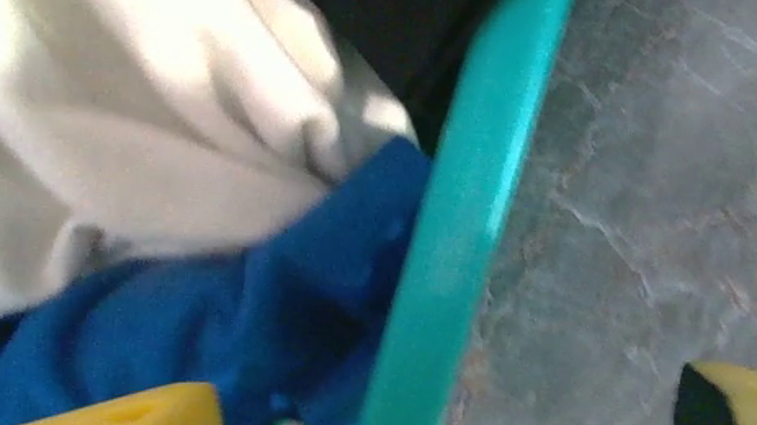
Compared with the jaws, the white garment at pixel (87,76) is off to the left.
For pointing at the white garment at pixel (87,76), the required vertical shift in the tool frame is up.
